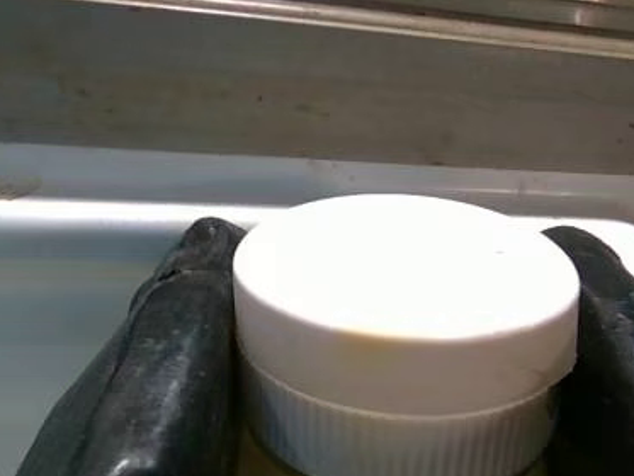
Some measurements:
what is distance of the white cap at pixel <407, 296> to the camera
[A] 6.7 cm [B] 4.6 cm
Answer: A
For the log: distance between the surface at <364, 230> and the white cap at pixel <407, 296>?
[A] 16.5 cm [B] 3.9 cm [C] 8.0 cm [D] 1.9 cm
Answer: D
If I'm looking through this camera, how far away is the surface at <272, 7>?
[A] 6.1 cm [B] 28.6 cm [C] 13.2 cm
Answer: C
